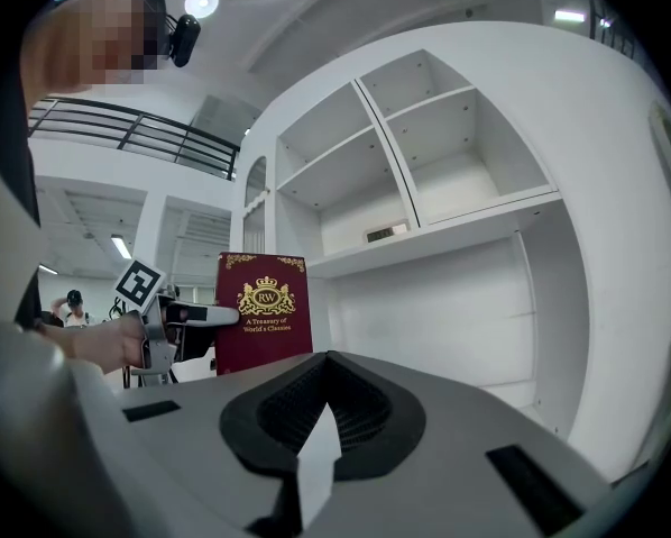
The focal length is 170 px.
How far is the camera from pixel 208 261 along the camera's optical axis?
3.581 meters

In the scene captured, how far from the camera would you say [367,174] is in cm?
55.7

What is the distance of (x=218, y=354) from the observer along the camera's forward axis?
0.215 metres

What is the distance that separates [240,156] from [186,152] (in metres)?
0.823

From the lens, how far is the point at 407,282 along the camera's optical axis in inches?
22.33

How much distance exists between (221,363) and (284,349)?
0.105 metres

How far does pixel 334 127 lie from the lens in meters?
0.627

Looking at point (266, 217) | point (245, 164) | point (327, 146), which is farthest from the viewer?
point (245, 164)

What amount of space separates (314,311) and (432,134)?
68.7 centimetres

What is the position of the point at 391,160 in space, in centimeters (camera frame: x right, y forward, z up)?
(12.7, 33.8, 24.6)

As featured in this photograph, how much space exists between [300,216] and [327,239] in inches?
6.13

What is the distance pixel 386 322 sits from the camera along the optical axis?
59.5 cm

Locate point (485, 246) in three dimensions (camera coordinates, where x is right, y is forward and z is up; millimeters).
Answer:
(461, 427, 68)

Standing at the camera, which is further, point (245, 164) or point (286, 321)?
point (245, 164)

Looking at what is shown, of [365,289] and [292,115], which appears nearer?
[365,289]

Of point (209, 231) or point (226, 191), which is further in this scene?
point (209, 231)

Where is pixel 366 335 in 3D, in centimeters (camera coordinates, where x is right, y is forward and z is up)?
(12.2, 63.6, -25.9)

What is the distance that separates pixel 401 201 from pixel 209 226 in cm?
281.9

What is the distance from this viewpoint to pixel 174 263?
3.219m

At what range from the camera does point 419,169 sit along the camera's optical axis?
525 mm

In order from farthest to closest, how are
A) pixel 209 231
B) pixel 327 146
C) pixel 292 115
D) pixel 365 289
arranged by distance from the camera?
pixel 209 231 → pixel 292 115 → pixel 327 146 → pixel 365 289

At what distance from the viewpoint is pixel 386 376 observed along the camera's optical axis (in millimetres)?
75

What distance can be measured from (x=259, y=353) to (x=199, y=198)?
215.6 cm
